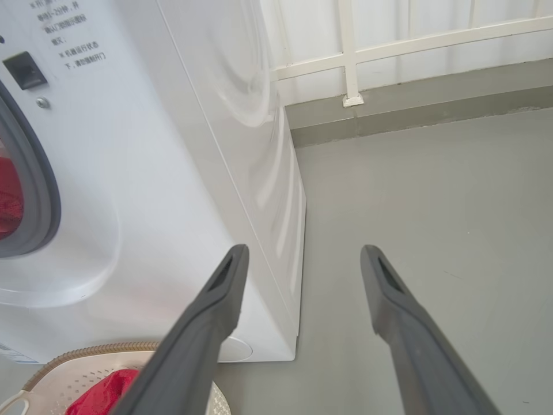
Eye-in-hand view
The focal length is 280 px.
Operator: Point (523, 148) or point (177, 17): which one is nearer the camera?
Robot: Point (177, 17).
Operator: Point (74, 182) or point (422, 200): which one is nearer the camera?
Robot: Point (74, 182).
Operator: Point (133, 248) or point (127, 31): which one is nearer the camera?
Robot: Point (127, 31).
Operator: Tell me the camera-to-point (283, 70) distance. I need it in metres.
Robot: 0.942 m.
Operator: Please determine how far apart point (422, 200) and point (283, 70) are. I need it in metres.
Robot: 0.623 m.
